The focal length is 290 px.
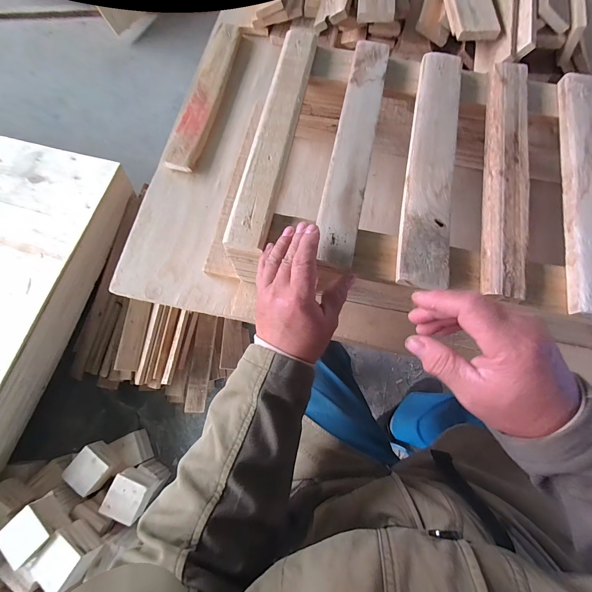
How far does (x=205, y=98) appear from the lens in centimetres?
55.9

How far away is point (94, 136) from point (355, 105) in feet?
4.95

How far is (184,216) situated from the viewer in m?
0.50

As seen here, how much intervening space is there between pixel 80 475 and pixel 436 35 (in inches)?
51.77

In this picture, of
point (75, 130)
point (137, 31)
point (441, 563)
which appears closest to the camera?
point (441, 563)

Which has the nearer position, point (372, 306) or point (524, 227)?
point (524, 227)

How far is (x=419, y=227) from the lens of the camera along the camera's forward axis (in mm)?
346

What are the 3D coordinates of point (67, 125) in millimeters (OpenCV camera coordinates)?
(-1082, -805, 1389)

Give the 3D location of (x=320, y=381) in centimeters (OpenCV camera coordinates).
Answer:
(4.2, 14.8, 50.9)

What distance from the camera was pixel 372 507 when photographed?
1.119ft

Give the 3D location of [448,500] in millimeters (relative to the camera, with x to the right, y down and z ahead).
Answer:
(176, 236, 339)

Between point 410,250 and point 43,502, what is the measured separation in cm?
105.8

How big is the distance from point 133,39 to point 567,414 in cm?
237.9

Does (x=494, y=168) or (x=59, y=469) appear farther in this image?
(x=59, y=469)

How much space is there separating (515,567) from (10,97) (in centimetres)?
237.6

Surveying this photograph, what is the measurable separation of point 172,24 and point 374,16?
1829mm

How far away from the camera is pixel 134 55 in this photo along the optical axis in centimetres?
162.3

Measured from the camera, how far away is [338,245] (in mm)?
337

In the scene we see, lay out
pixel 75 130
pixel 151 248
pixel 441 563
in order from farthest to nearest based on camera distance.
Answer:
pixel 75 130 > pixel 151 248 > pixel 441 563

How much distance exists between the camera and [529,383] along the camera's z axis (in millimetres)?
197

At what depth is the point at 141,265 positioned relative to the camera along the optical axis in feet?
1.58

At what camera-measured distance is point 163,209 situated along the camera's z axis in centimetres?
51.1

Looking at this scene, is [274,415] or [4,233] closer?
[274,415]
